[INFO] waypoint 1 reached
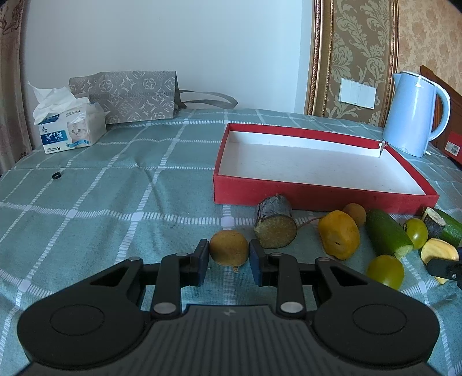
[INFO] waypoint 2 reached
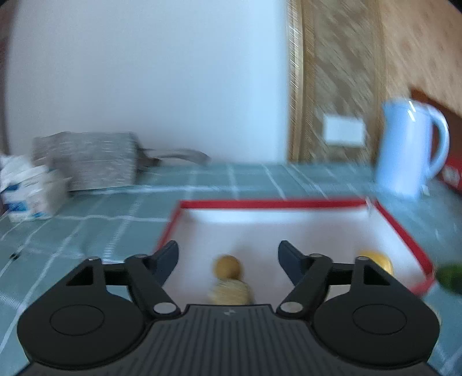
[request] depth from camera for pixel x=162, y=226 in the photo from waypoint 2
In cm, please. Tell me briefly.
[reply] I'd estimate 31.5 cm.
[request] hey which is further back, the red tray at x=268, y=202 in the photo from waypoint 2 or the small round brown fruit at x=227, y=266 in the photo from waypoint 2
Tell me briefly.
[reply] That would be the red tray.
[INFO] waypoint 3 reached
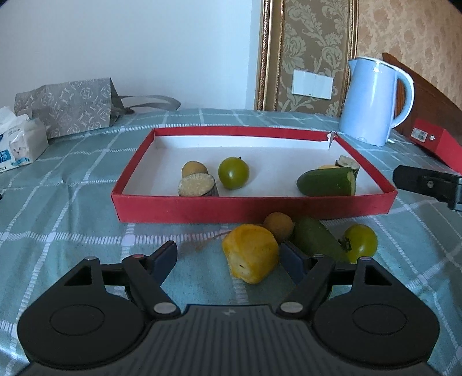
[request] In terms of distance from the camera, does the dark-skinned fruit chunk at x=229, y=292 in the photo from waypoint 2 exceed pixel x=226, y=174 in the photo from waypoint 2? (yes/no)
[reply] No
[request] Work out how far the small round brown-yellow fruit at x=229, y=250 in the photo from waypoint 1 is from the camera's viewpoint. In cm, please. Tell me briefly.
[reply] Maybe 14.0 cm.
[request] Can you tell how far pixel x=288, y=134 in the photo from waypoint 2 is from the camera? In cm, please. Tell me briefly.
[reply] Looks like 64.5 cm.
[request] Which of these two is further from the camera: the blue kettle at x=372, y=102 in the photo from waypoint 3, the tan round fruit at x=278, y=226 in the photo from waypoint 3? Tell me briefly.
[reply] It would be the blue kettle.
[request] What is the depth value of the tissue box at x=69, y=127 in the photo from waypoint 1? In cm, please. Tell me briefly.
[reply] Depth: 32.3 cm.
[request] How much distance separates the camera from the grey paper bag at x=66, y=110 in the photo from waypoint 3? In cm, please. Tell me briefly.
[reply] Depth: 36.9 cm.
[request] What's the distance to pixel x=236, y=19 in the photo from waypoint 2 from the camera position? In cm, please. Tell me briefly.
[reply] 56.1 cm, roughly.
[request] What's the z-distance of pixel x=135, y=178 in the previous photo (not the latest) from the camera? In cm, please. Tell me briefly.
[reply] 45.6 cm or so.
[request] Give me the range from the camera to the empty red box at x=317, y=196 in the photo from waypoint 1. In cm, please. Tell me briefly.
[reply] I'd estimate 20.6 cm.
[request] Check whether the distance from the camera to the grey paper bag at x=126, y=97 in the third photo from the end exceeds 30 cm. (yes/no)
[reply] Yes
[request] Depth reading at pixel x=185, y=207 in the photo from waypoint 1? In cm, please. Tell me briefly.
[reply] 22.1 cm, roughly.
